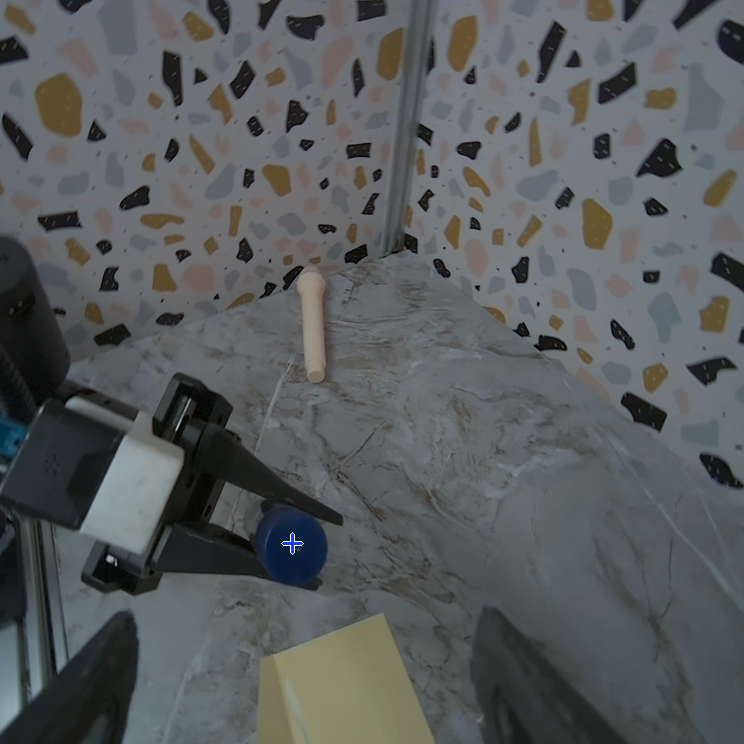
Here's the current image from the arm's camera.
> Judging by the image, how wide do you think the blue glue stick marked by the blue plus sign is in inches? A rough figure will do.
1 in
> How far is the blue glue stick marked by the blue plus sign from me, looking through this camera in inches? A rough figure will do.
6 in
